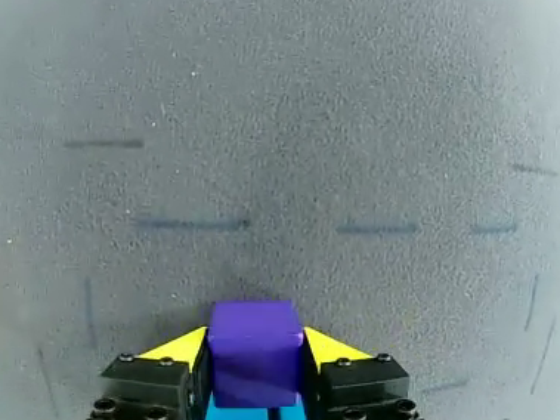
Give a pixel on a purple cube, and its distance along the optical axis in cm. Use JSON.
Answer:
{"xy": [254, 370], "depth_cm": 8.7}

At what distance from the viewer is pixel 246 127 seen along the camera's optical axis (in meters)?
0.117

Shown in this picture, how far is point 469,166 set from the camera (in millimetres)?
122

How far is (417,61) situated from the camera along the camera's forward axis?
12.0 centimetres

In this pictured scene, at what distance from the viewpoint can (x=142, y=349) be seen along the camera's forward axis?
0.115m

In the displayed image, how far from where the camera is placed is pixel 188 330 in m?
0.117

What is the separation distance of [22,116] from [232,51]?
0.108m

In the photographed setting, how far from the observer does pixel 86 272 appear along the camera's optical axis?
114mm

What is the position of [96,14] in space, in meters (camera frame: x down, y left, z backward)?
(-0.097, 0.088, -0.111)

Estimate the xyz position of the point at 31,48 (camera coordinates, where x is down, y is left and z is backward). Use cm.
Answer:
(-8.7, 12.9, -10.9)

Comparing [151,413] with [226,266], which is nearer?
[151,413]

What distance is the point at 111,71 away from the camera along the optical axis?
11.3cm

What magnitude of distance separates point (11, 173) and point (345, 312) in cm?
16.9

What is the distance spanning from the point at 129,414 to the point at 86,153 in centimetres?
10.4

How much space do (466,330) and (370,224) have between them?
0.076 metres

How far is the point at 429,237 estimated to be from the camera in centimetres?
12.2

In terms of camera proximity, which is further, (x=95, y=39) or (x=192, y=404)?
(x=95, y=39)
